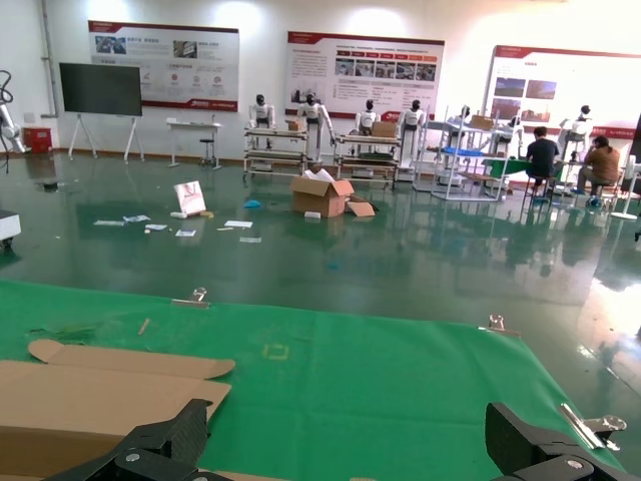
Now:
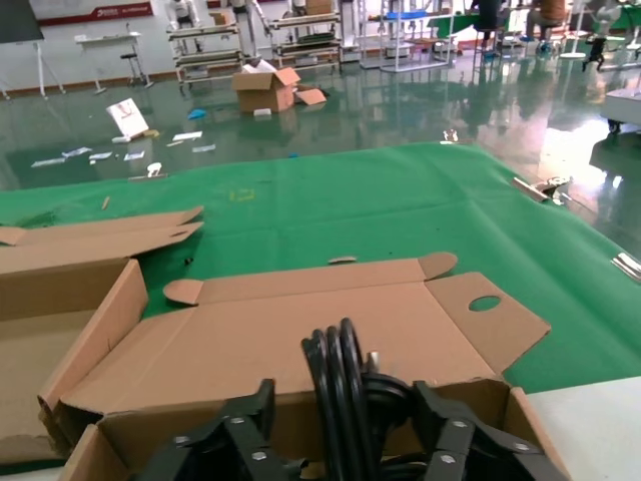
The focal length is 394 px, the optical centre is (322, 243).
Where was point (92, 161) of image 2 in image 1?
[147, 231]
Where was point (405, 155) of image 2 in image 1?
[446, 338]
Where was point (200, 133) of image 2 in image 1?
[251, 224]
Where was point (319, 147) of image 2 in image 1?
[360, 261]
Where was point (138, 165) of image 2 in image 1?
[186, 243]
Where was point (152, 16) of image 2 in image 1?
[236, 113]
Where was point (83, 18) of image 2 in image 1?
[179, 105]
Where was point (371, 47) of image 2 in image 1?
[425, 171]
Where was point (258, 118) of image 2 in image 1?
[308, 220]
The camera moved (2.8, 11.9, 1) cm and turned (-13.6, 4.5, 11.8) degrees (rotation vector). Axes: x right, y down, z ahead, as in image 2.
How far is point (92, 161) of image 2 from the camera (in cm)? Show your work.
Match in image 1: (147, 231)
Lens distortion: small
Without the rotation = (147, 231) rotated by (13.6, -4.5, -11.8) degrees = (95, 176)
Shift in y = 176 - 161 = 15 px
Pixels from centre = 176 - 243 = -67 px
Depth = (focal length * move down - pixels from centre * move ahead) / shift = (394 * 11.9 - (-67) * 1) / 15 = (4688.6 - (-67)) / 15 = 4755.6 / 15 = 317.0 cm
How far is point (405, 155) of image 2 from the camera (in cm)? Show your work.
Match in image 1: (446, 338)
Lens distortion: small
Without the rotation = (446, 338) rotated by (13.6, -4.5, -11.8) degrees = (417, 219)
Shift in y = 219 - 155 = 64 px
Pixels from centre = 219 - 243 = -24 px
Depth = (focal length * move down - pixels from centre * move ahead) / shift = (394 * 11.9 - (-24) * 1) / 64 = (4688.6 - (-24)) / 64 = 4712.6 / 64 = 73.6 cm
